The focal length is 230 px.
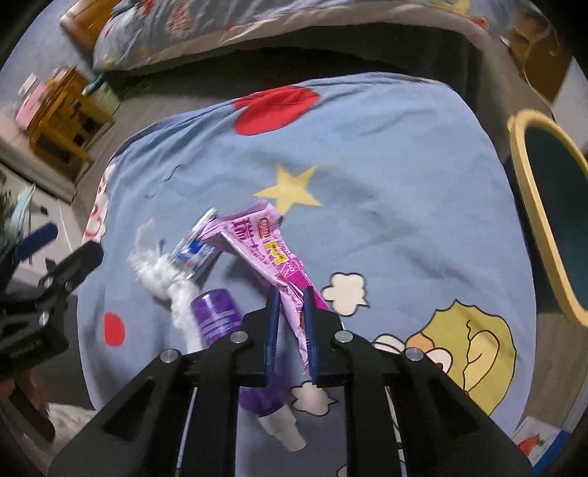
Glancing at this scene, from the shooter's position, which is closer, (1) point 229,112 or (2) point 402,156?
(2) point 402,156

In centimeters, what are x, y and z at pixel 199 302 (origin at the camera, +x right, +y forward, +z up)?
(-6.1, 13.9, -4.2)

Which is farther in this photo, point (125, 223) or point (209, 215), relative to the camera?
point (125, 223)

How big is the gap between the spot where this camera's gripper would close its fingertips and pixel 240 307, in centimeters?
5.2

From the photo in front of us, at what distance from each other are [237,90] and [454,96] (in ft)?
2.117

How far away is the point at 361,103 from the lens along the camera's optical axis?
0.187 m

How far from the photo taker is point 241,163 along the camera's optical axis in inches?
7.75

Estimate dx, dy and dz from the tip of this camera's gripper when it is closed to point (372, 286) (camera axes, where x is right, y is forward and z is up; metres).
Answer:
(0.054, 0.016, 0.006)

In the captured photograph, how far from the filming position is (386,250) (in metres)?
0.148

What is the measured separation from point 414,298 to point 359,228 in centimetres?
6.5

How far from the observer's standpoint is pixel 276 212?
0.148 meters

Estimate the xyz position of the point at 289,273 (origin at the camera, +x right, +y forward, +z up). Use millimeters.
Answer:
(-1, 125, -19)

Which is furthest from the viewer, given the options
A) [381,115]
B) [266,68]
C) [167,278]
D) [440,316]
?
[266,68]

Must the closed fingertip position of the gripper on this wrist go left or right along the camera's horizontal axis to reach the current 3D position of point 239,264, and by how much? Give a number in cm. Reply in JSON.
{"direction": "left", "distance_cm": 4.1}

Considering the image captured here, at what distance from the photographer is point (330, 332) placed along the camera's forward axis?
0.263 feet

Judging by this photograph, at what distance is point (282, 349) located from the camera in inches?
5.69

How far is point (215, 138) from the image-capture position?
21.0 cm

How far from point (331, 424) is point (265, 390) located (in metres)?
0.057

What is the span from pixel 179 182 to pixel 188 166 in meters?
0.020

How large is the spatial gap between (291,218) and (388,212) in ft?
0.242

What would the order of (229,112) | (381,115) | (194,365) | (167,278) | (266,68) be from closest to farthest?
(194,365)
(167,278)
(381,115)
(229,112)
(266,68)

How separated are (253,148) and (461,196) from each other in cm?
18.8

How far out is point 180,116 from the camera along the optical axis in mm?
233

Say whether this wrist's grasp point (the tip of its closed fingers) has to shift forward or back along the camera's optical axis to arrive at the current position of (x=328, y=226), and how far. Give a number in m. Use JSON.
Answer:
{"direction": "forward", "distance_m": 0.035}

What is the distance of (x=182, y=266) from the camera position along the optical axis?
16.2cm

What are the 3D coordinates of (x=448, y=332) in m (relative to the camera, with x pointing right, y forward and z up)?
(0.111, 0.120, -0.065)
